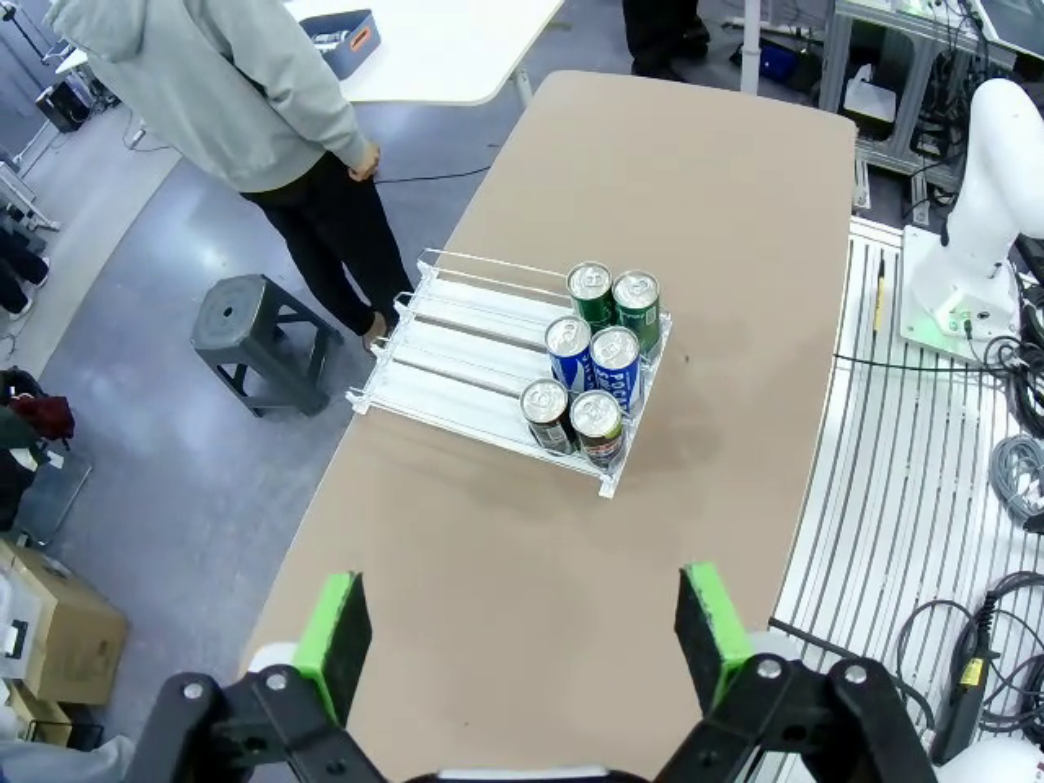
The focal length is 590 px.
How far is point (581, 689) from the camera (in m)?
0.597
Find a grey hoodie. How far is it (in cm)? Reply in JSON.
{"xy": [214, 84], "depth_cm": 83.2}
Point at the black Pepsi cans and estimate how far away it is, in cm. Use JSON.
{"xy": [599, 428], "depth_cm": 59.0}
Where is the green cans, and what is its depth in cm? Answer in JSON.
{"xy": [637, 312], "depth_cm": 62.2}
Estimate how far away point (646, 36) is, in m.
2.088
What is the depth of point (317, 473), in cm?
179.5
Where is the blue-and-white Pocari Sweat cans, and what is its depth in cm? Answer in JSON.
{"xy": [615, 367], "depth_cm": 59.4}
